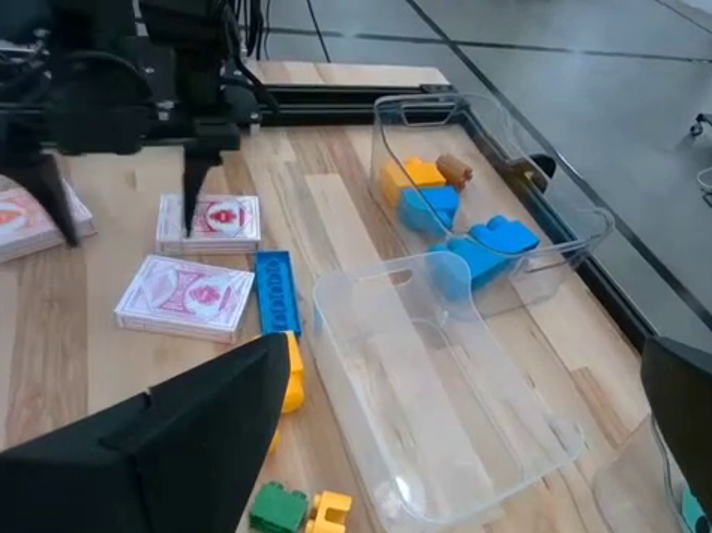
Does the red-and-white card pack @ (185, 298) come in narrower than 4.2 cm? (Y/N) N
Where the small blue toy @ (275, 268) currently is, that's where the red-and-white card pack @ (185, 298) should go; what's the move in the camera's left/right, up/down and forward/back directions? (in cm) Right: 6.0 cm / up: 2.5 cm / forward: 5.0 cm
